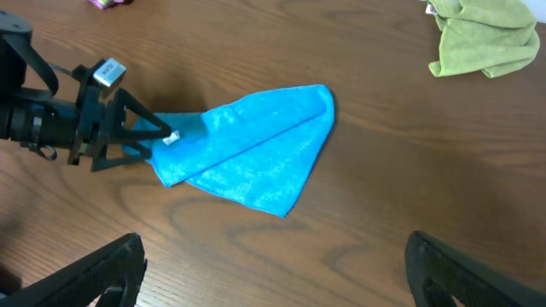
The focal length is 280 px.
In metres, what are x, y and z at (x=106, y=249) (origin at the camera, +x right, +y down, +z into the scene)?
(-0.047, 0.028, 0.078)

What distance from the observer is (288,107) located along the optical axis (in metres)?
0.440

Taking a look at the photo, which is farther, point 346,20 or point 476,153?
point 346,20

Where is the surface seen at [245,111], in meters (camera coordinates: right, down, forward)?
(-0.040, -0.065, 0.440)

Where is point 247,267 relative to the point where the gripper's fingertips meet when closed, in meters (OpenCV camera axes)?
(-0.030, 0.116, 0.267)

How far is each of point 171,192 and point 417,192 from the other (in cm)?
36.0

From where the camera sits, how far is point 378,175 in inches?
16.14

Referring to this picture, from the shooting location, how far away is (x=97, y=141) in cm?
29.8

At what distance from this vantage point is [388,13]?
55.7cm

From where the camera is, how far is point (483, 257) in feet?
1.169

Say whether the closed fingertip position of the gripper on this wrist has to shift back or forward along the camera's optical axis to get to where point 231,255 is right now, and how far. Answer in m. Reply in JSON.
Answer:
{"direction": "forward", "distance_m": 0.274}

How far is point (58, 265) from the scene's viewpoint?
14.63 inches

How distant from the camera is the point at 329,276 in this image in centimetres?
35.3

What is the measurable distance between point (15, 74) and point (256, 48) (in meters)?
0.364

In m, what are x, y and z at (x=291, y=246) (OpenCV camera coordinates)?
(0.028, 0.127, 0.371)

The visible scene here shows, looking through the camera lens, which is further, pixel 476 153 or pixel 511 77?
pixel 511 77

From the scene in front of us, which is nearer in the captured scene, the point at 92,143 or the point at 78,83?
the point at 92,143

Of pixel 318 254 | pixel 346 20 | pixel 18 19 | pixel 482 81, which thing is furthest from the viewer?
pixel 346 20

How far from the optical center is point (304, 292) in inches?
13.65

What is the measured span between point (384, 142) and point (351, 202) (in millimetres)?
114

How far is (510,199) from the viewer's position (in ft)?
1.272

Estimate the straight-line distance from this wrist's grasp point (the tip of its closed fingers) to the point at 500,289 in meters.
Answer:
0.061

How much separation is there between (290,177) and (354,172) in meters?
0.097

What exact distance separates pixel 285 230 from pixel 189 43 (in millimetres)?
401

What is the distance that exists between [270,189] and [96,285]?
33.4 centimetres

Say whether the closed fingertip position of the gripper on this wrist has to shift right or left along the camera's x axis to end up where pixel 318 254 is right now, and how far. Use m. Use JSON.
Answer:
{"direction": "right", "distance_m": 0.064}

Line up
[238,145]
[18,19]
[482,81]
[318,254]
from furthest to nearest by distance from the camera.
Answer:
[482,81] → [238,145] → [318,254] → [18,19]
